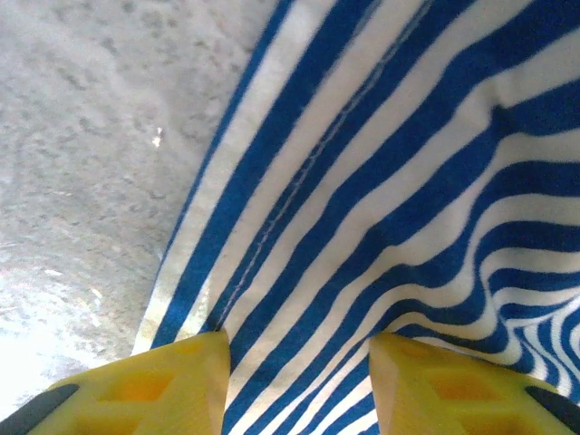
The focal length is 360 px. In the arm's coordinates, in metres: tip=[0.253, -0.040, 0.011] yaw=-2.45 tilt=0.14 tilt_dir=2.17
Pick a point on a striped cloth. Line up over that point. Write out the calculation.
Striped cloth: pixel (387, 185)
Where the gripper would land: (299, 351)
Gap right in the image ≈ 0.017 m
Gap up in the image ≈ 0.050 m
Image right, in the arm's axes = (cos(yaw), sin(yaw)) = (cos(-2.45), sin(-2.45)) = (-0.770, -0.638)
Image up, in the arm's axes = (-sin(yaw), cos(yaw)) = (0.638, -0.770)
Move = gap right * image right + gap up * image up = 0.017 * (-0.770, -0.638) + 0.050 * (0.638, -0.770) = (0.019, -0.049) m
Goal = tip + move = (0.253, -0.040) + (0.019, -0.049) = (0.272, -0.089) m
Distance to move = sqrt(0.019^2 + (-0.049)^2) = 0.053 m
Lined up to begin with (within 0.02 m)? 0.053 >= 0.02, so no
